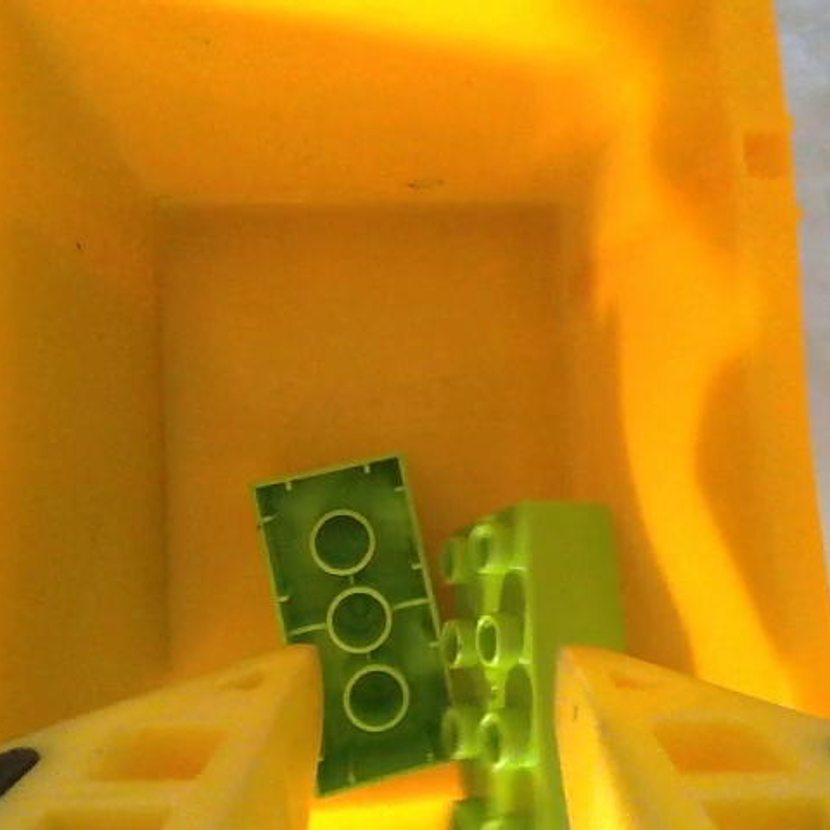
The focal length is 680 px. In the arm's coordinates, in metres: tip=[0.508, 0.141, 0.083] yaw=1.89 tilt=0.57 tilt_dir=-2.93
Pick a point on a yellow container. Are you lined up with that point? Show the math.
Yellow container: at (218, 246)
Where the gripper would land: (421, 621)
Gap right in the image ≈ -0.048 m
Gap up in the image ≈ 0.084 m
Image right, in the arm's axes = (cos(yaw), sin(yaw)) = (cos(1.89), sin(1.89)) = (-0.314, 0.949)
Image up, in the arm's axes = (-sin(yaw), cos(yaw)) = (-0.949, -0.314)
Move = gap right × image right + gap up × image up = -0.048 × (-0.314, 0.949) + 0.084 × (-0.949, -0.314) = (-0.065, -0.072) m
Target = tip + move = (0.508, 0.141) + (-0.065, -0.072) = (0.443, 0.069) m
Distance to move = √((-0.065)² + (-0.072)²) = 0.097 m
Lined up (within 0.02 m)? 0.097 ≥ 0.02, so no
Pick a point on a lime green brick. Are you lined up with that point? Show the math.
Lime green brick: at (341, 540)
Where the gripper would land: (421, 621)
Gap right in the image ≈ -0.016 m
Gap up in the image ≈ 0.017 m
Image right, in the arm's axes = (cos(yaw), sin(yaw)) = (cos(1.89), sin(1.89)) = (-0.314, 0.949)
Image up, in the arm's axes = (-sin(yaw), cos(yaw)) = (-0.949, -0.314)
Move = gap right × image right + gap up × image up = -0.016 × (-0.314, 0.949) + 0.017 × (-0.949, -0.314) = (-0.011, -0.021) m
Target = tip + move = (0.508, 0.141) + (-0.011, -0.021) = (0.497, 0.120) m
Distance to move = √((-0.011)² + (-0.021)²) = 0.024 m
Lined up (within 0.02 m)? 0.024 ≥ 0.02, so no
